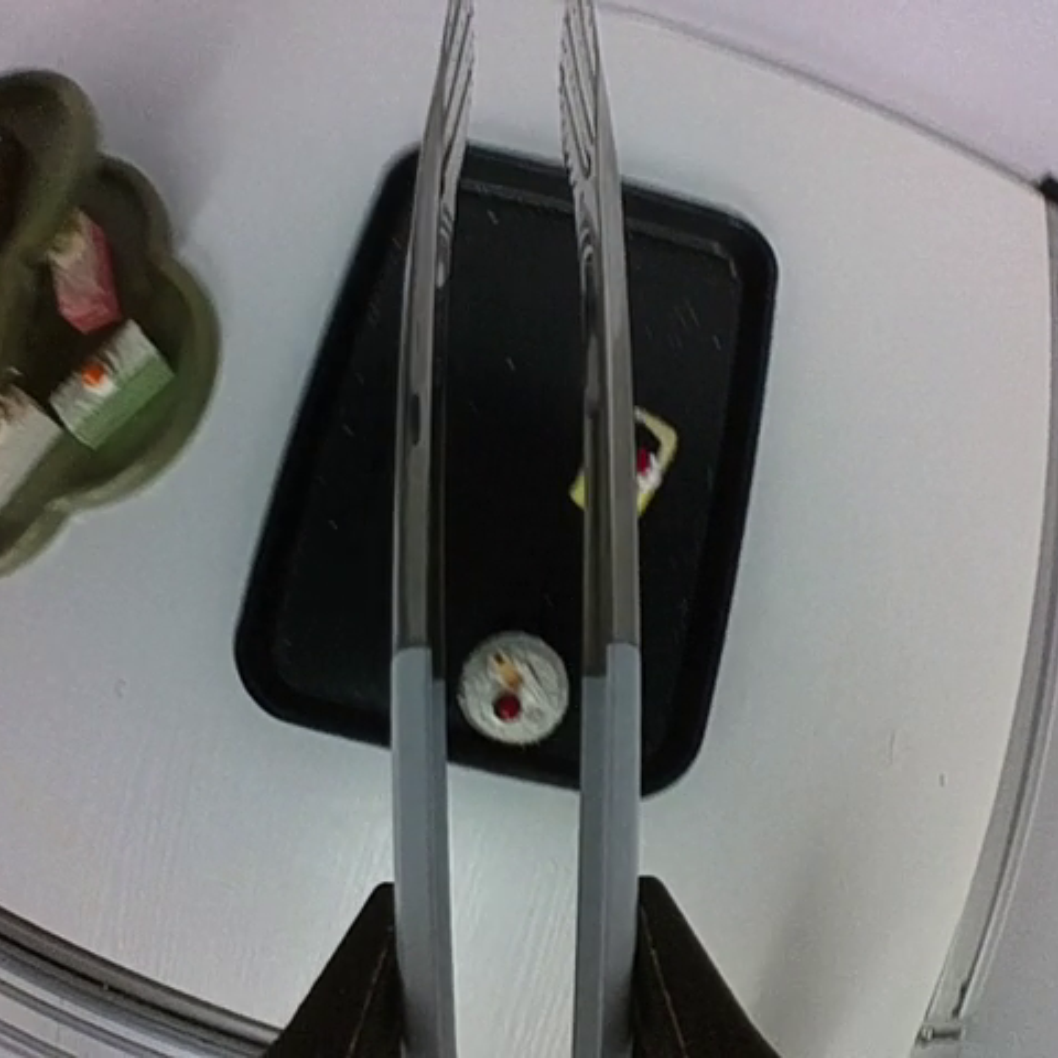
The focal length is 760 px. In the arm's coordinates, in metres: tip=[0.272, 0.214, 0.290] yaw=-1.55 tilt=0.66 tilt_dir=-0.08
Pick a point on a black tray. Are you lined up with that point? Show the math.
Black tray: at (311, 633)
Going straight down, the gripper lands at: (476, 747)
Offset right in the picture ≈ -0.086 m
Offset up in the picture ≈ 0.057 m
Picture right, in the arm's axes = (cos(yaw), sin(yaw)) = (cos(-1.55), sin(-1.55)) = (0.021, -1.000)
Picture up, in the arm's axes = (-sin(yaw), cos(yaw)) = (1.000, 0.021)
Move = offset right * picture right + offset up * picture up = -0.086 * (0.021, -1.000) + 0.057 * (1.000, 0.021) = (0.055, 0.087) m
Goal = tip + move = (0.272, 0.214) + (0.055, 0.087) = (0.327, 0.301) m
Length of the move = sqrt(0.055^2 + 0.087^2) = 0.103 m
Lined up (within 0.02 m)? 0.103 >= 0.02, so no
